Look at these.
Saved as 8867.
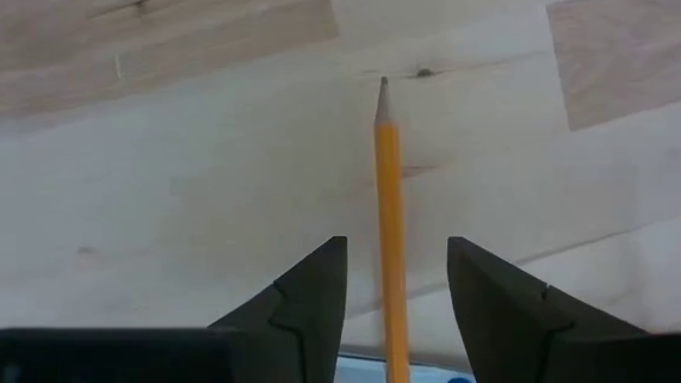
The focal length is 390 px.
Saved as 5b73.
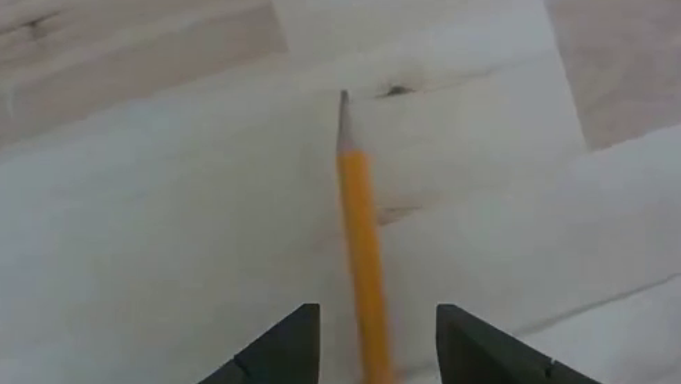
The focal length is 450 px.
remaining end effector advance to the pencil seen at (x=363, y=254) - 0.7 in
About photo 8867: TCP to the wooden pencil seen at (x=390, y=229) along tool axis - 1.0 in
